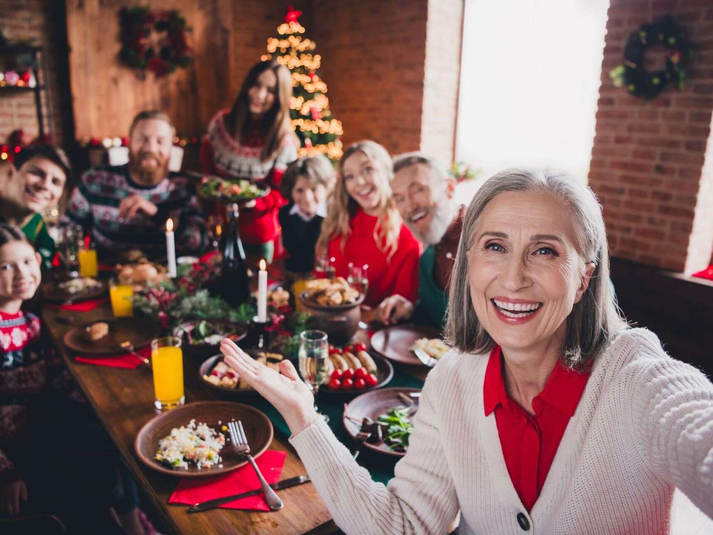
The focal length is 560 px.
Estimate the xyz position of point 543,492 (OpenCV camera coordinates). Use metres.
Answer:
(0.34, 0.41, 1.01)

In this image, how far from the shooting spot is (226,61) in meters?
6.39

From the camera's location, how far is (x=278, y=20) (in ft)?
22.0

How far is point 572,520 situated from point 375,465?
46 cm

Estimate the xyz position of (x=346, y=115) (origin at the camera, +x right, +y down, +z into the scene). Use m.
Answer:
(-0.12, -1.80, 6.60)

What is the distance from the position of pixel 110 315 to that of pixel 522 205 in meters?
1.78

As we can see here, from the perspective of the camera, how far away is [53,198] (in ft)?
8.54

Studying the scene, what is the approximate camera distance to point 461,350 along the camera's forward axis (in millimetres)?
1211

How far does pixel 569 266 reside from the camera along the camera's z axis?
101 cm

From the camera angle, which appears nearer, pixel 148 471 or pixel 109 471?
pixel 148 471

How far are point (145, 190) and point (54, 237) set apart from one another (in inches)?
26.8

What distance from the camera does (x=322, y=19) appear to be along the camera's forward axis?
6.69 m

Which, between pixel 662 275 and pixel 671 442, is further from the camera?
pixel 662 275

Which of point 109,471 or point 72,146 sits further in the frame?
point 72,146

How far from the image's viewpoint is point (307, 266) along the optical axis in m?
3.05

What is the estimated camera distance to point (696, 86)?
336 cm

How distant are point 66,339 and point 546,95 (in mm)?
4563

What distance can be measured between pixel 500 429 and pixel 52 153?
7.92ft

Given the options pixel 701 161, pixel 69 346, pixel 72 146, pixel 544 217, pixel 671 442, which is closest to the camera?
pixel 671 442

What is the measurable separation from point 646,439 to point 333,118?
19.6ft

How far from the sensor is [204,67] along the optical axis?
6376mm

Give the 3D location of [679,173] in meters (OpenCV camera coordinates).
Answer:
(2.02, -0.59, 3.52)

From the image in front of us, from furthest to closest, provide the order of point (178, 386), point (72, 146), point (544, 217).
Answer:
1. point (72, 146)
2. point (178, 386)
3. point (544, 217)
